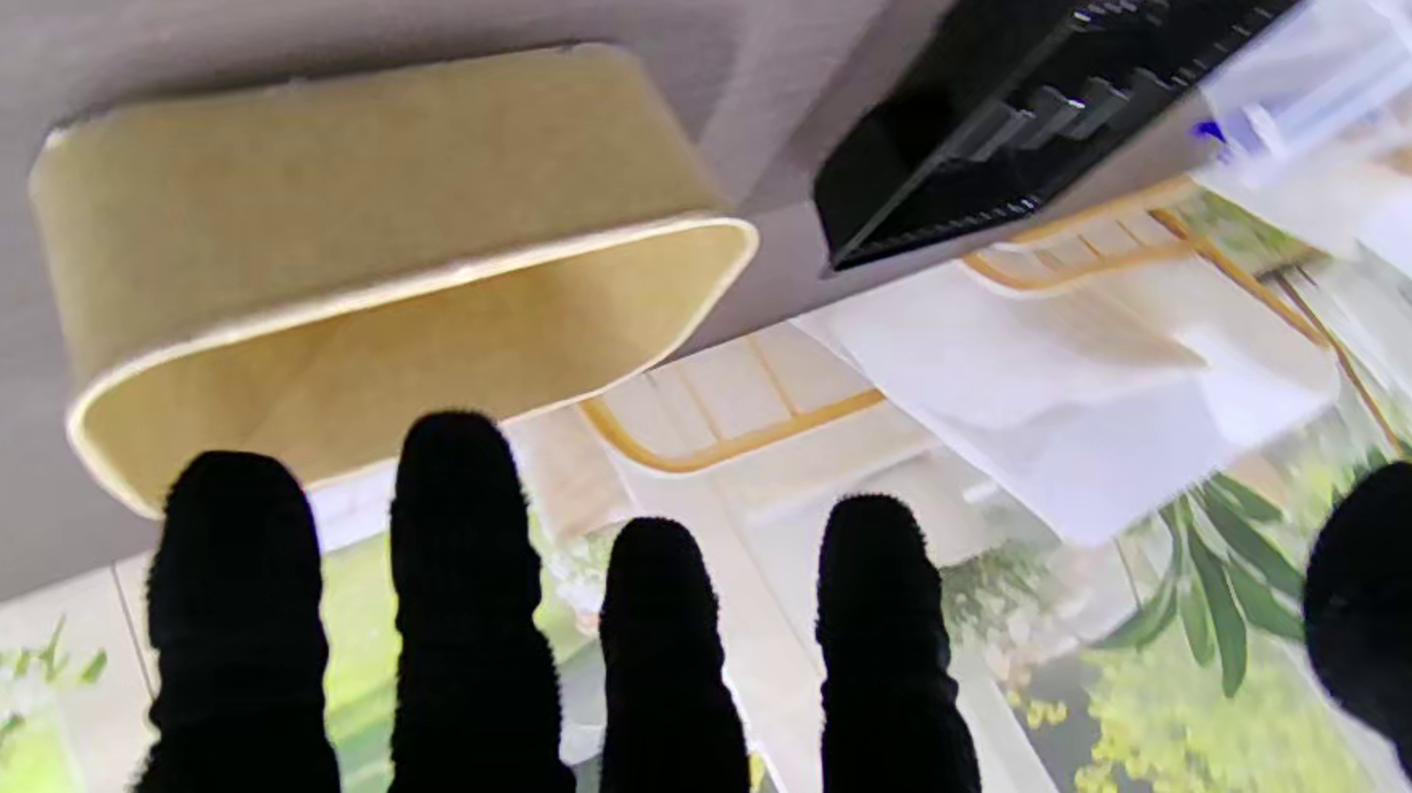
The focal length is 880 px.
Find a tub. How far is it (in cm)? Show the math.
Location: (368, 249)
Opposite edges: (63, 327), (716, 197)
Size in the image = sqrt((716 - 63)^2 + (327 - 197)^2) = 666 px
Real size ≈ 14.2 cm
Depth = focal length * real size / size in the image = 880 * 14.2 / 666 = 18.8 cm
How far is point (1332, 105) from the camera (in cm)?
40.0
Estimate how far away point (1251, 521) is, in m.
0.547
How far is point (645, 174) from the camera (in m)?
0.208
